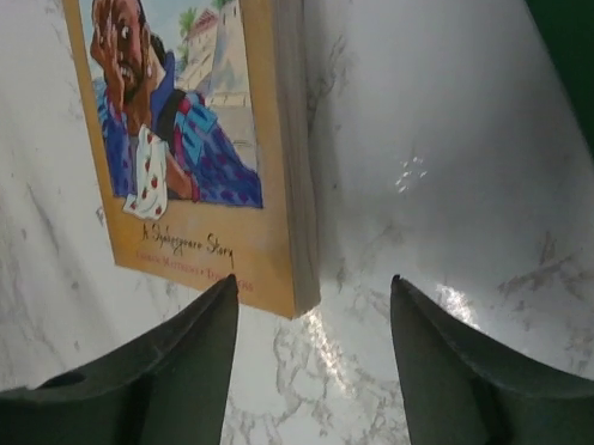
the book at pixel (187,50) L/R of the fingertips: left
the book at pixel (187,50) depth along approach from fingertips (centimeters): 7.7
